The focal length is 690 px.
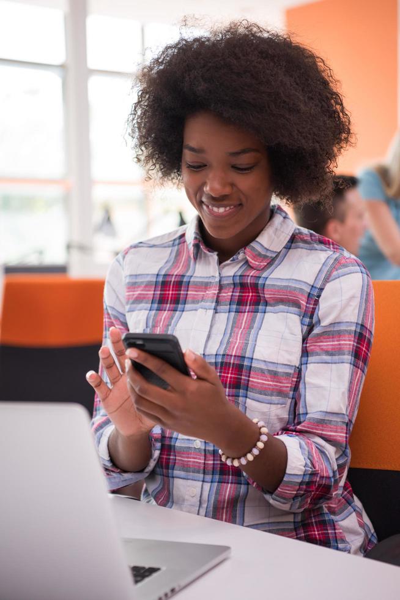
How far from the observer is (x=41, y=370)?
2.58 meters

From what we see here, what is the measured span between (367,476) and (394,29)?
5.96 metres

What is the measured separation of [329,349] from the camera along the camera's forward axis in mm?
1090

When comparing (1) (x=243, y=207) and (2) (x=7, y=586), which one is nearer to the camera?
(2) (x=7, y=586)

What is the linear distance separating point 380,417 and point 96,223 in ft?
18.9

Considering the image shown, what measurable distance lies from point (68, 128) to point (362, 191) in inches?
163

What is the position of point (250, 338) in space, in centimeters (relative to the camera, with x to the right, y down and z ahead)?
(8, 6, 115)

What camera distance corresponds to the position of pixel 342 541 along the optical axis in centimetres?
108

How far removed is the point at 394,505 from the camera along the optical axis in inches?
44.9

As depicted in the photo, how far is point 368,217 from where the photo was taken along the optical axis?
3.19 meters

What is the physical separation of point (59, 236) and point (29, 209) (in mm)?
398

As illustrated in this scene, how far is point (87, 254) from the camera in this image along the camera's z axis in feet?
21.3

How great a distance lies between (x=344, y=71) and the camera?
22.0 ft

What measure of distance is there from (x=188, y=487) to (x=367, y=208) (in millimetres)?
2303

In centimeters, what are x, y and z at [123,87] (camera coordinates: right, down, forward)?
(-76, -211, 685)

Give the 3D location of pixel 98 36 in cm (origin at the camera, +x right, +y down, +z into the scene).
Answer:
(-98, -256, 670)

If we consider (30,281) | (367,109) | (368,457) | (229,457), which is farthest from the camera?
(367,109)

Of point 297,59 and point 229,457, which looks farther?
point 297,59

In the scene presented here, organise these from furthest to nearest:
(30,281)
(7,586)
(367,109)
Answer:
(367,109), (30,281), (7,586)

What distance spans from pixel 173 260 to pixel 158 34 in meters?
0.69

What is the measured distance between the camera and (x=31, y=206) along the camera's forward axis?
6508 mm

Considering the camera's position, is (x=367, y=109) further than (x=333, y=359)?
Yes

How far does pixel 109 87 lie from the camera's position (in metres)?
6.72
